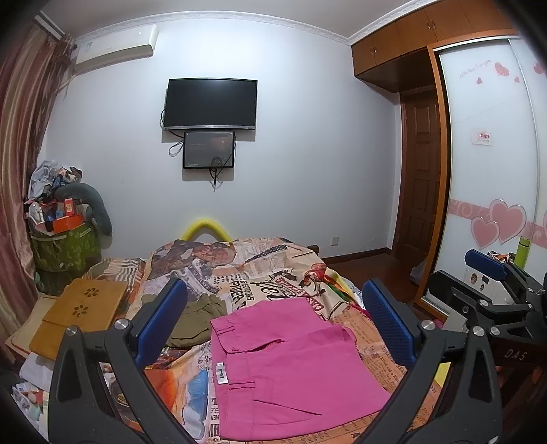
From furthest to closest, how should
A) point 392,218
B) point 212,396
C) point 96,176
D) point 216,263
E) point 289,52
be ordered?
point 392,218
point 289,52
point 96,176
point 216,263
point 212,396

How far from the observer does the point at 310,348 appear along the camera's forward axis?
41.4 cm

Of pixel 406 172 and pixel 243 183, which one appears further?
pixel 406 172

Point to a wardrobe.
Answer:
[495,171]

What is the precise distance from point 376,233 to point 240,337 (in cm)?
232.1

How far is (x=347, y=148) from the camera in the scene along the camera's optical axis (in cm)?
194.8

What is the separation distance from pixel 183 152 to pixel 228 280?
109.8 cm

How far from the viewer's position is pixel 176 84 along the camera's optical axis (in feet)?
4.186

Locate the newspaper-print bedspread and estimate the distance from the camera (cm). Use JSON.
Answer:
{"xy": [266, 274], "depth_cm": 86.3}

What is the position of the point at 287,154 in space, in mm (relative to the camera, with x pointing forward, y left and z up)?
(1768, -112, 574)

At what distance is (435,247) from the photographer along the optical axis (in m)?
1.154

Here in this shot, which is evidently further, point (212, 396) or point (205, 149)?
point (205, 149)

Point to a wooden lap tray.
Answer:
(78, 315)

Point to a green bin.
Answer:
[65,245]

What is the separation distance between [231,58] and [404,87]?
1875mm

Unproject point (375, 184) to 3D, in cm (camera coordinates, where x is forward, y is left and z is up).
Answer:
(216.9, -113.8, 40.7)

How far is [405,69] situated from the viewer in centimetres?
130.4

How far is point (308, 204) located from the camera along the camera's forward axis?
76.60 inches

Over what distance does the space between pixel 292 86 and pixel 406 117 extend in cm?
141.9

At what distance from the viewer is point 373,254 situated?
7.849 ft

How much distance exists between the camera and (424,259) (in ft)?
6.019
